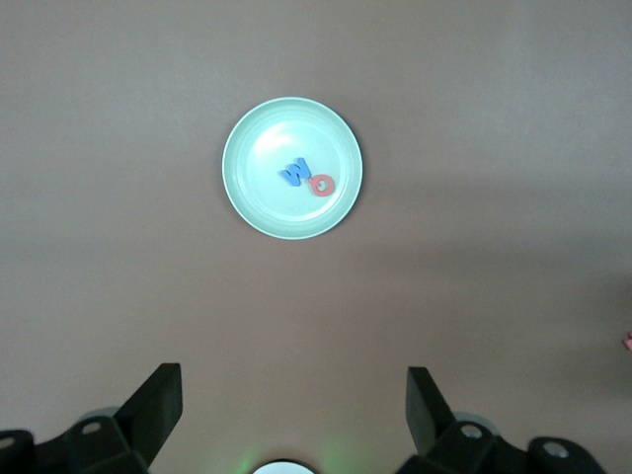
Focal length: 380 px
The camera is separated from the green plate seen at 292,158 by 55.8cm.
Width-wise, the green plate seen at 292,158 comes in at 19.8cm.
